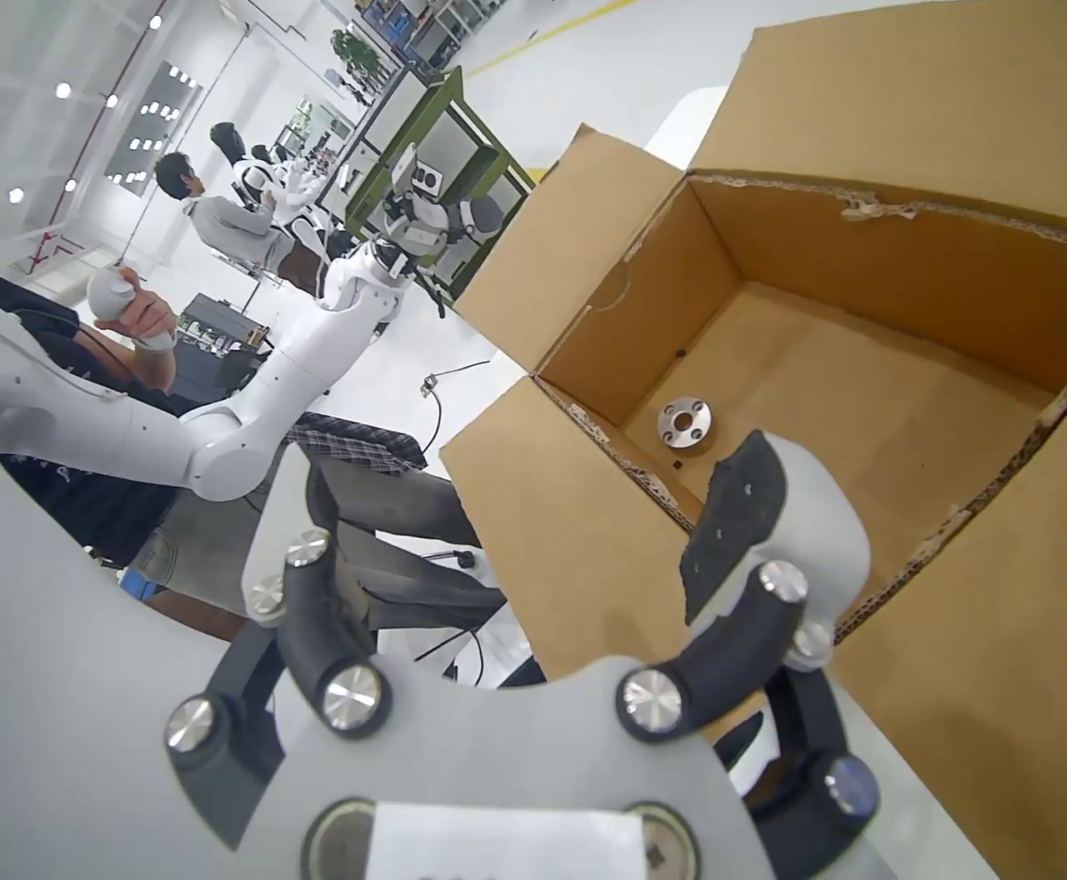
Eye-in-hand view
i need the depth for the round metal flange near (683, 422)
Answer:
It's 16.7 in away.
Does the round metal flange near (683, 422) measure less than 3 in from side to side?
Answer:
yes
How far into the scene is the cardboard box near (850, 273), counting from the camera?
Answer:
12.0 in, roughly.
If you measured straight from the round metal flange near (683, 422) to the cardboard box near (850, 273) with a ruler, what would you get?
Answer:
Estimated: 7.7 in.
